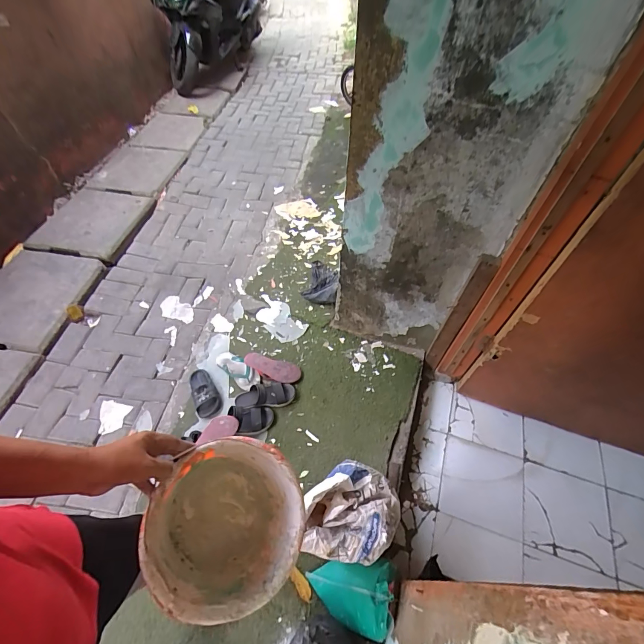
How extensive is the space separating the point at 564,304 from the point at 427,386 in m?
0.725

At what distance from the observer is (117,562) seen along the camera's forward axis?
2.107 ft

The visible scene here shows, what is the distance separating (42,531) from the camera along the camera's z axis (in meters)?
0.465

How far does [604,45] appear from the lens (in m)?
0.685

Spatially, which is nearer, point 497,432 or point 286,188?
point 497,432

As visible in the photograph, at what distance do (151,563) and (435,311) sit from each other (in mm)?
1183

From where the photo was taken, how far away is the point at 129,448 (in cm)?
44.7

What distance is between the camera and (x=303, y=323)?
1701 mm

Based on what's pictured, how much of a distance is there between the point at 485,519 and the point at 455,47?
1.464 meters

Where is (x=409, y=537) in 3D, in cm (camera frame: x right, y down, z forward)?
(31.3, 77.2, 122.9)

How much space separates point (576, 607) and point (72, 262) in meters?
2.590

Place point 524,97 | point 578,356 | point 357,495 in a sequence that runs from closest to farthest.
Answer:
point 524,97, point 357,495, point 578,356

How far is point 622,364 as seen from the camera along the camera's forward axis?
3.764 ft

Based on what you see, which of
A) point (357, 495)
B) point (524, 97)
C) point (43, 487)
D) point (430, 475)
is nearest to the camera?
point (43, 487)

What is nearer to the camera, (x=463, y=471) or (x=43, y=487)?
(x=43, y=487)

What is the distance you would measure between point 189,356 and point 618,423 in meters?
1.855

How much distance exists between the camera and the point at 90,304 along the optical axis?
1915mm

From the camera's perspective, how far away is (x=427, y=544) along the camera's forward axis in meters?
1.219

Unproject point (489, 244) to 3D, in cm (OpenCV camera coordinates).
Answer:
(52.9, -24.6, 108.3)

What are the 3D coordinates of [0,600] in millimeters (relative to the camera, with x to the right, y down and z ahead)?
(-254, 220, 271)

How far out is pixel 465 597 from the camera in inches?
21.69

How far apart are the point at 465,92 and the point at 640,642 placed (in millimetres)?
979

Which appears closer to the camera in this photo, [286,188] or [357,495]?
[357,495]
